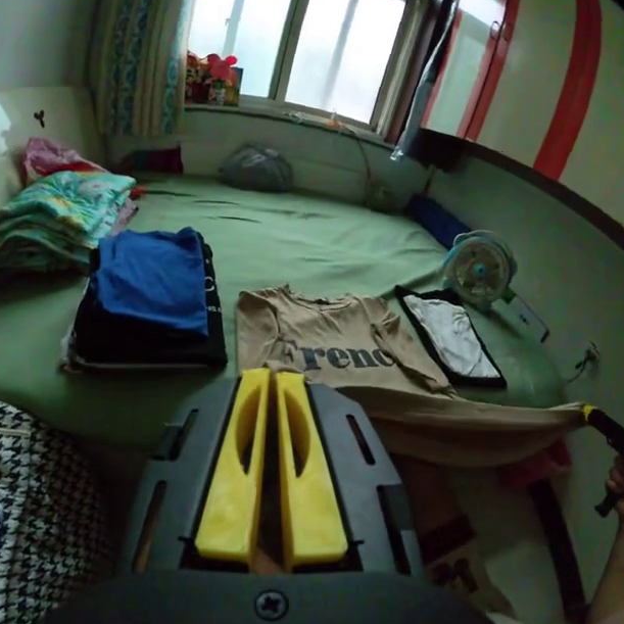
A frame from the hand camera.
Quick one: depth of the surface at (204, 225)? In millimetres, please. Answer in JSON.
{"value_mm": 1192}
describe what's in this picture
A gripper with yellow jaws faces a bed with a green sheet, where a tan shirt with dark lettering lies among folded clothes, with a small fan to the right and a window behind.
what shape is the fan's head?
The fan's head is round.
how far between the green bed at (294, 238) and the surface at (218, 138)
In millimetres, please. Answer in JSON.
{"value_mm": 1121}
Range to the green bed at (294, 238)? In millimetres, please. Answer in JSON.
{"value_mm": 1288}
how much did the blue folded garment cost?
Can't tell from the photo.
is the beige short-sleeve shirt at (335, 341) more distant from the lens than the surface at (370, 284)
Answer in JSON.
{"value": false}
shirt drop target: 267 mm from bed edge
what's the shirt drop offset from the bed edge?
267 mm
